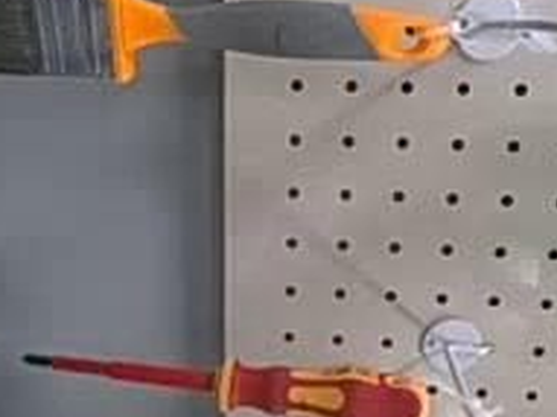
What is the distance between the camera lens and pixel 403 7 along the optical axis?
1.090 ft

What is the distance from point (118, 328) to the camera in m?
0.417

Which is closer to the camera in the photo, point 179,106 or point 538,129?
point 538,129

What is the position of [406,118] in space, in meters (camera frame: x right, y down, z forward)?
(0.067, -0.047, 0.344)

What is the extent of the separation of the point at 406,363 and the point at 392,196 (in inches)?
3.97

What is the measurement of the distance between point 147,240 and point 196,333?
0.230 feet

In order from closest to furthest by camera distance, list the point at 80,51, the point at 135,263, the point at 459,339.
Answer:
the point at 80,51 → the point at 459,339 → the point at 135,263

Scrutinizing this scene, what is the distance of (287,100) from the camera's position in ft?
1.142

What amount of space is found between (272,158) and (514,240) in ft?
0.461

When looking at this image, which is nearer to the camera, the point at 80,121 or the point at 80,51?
the point at 80,51

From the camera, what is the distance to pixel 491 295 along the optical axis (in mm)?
360

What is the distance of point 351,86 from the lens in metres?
0.344

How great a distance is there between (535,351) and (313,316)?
0.129 metres

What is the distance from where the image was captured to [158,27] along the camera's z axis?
285 millimetres

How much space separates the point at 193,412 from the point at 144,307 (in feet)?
0.270

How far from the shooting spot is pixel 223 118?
0.376m

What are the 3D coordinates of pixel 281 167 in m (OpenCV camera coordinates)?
(0.001, -0.022, 0.356)

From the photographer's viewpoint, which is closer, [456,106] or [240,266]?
[456,106]

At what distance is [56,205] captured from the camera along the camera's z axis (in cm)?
40.2

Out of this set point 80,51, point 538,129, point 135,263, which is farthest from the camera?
point 135,263

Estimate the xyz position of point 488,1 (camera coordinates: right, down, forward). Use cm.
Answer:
(10.4, -10.2, 32.8)

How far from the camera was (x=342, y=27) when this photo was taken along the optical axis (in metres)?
0.273

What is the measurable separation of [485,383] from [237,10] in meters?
0.252
